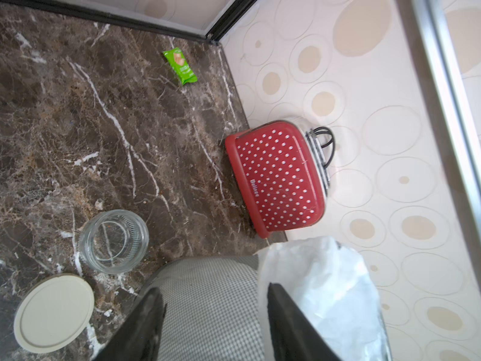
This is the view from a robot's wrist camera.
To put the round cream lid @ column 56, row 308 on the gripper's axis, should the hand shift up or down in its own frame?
Go down.
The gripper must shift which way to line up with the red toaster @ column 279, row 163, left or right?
I'm going with right.
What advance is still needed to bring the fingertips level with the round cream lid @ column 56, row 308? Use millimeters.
Approximately 96 millimeters.
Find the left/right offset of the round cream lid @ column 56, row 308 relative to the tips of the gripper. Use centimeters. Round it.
20 centimeters left, approximately.
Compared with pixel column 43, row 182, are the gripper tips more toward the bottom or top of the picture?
The gripper tips are closer to the bottom edge than pixel column 43, row 182.
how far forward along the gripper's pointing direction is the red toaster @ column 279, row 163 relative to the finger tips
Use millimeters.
Roughly 370 millimeters ahead of the tips.
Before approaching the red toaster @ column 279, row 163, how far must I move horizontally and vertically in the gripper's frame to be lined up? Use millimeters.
The gripper should go 144 millimeters right and 86 millimeters down.
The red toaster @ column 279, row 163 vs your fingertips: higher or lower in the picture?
In the picture, the red toaster @ column 279, row 163 appears higher than the fingertips.
